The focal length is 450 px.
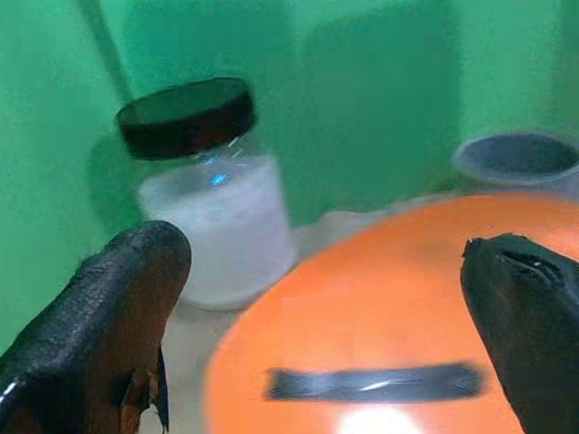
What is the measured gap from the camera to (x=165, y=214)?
31.1 centimetres

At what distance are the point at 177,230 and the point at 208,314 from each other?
26.6cm

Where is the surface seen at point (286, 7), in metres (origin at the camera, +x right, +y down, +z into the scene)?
(-0.003, -0.162, 0.340)

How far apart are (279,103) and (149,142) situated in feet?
0.45

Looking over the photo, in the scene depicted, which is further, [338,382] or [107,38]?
[107,38]

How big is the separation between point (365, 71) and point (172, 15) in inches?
6.26

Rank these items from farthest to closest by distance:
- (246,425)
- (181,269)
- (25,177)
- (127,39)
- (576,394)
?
(127,39), (25,177), (246,425), (181,269), (576,394)

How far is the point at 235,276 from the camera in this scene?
33.7 cm

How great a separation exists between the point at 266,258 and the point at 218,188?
0.07 metres

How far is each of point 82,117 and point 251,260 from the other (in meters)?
0.16

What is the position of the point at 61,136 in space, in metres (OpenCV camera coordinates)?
(-0.147, -0.052, 0.285)

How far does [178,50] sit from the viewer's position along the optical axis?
1.158 ft

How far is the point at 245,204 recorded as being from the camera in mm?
321

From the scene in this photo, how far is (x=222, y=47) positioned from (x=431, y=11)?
0.549 feet

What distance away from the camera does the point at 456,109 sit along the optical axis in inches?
15.34

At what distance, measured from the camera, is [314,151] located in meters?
0.40

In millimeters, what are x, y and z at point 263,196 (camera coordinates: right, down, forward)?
(-20, -16, 334)

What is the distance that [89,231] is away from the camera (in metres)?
0.30

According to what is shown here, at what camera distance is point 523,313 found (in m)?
0.08

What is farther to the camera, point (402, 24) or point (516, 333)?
point (402, 24)

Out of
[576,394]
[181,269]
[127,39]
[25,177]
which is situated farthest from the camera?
[127,39]

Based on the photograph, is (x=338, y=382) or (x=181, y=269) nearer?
(x=181, y=269)

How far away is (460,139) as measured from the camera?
40.4 centimetres
